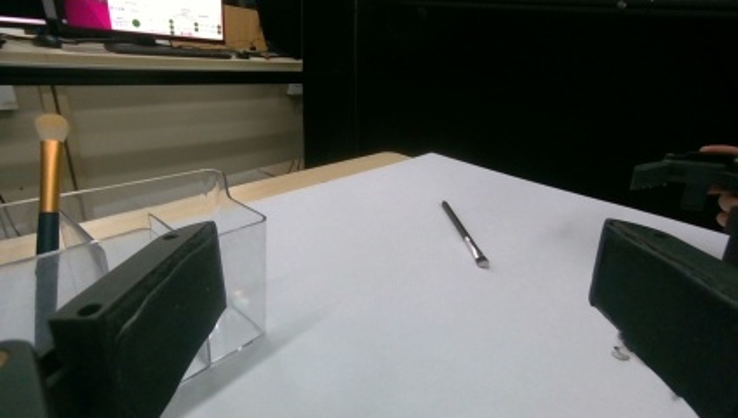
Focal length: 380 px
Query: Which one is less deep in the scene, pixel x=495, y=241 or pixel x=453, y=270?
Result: pixel x=453, y=270
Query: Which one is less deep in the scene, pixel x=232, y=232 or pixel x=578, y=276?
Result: pixel x=232, y=232
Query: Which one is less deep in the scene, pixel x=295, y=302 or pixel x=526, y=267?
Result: pixel x=295, y=302
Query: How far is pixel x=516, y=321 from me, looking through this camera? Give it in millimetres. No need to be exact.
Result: 299
